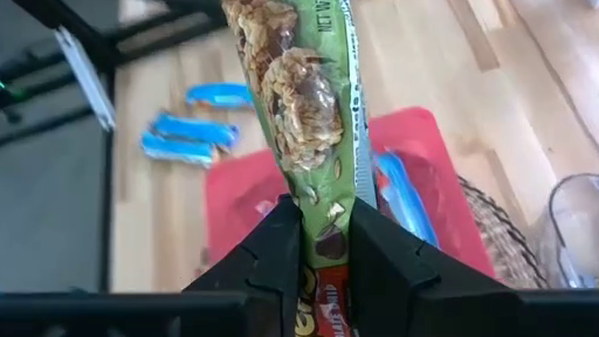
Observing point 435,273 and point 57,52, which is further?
point 57,52

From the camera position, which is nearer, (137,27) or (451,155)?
(451,155)

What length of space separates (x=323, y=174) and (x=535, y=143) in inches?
16.07

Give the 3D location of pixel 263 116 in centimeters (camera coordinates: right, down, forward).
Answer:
(-0.9, -1.3, 9.3)

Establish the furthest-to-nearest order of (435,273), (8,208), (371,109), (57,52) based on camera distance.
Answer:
(8,208), (57,52), (371,109), (435,273)

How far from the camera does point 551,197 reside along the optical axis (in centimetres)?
38.9

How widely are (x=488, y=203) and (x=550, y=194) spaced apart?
60mm

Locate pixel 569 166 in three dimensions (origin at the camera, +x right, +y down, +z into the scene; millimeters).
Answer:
(278, -2, 397)

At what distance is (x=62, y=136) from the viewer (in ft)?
5.749

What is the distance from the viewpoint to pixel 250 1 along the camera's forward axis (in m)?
0.090

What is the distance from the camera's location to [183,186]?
51.1cm

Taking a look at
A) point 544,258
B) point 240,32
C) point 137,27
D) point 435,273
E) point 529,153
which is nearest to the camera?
point 435,273

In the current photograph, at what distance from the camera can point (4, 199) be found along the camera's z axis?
5.636 ft

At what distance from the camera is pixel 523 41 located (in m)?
0.452

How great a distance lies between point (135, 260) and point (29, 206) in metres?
1.526

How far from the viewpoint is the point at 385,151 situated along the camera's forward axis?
42.8cm

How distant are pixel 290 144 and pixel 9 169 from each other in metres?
2.183

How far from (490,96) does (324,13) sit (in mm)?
419

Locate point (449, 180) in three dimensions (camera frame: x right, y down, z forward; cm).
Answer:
(14.3, 1.1, 36.6)

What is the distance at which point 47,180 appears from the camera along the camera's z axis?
1684mm

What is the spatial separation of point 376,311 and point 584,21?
0.521 metres

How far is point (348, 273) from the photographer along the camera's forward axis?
0.308ft
